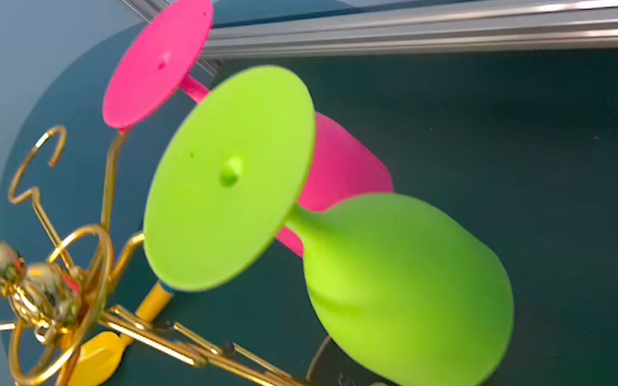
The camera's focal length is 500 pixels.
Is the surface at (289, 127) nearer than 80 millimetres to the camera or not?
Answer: nope
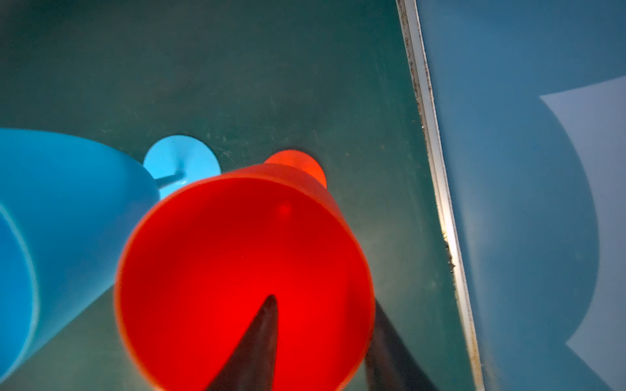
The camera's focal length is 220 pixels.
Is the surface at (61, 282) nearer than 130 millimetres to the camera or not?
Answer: yep
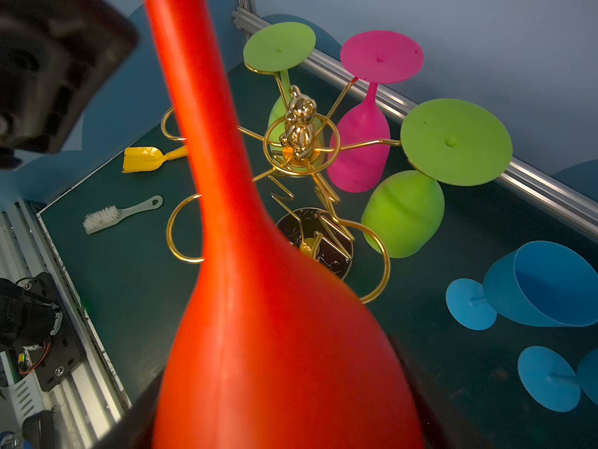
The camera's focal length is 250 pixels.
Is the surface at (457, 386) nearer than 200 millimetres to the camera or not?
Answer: nope
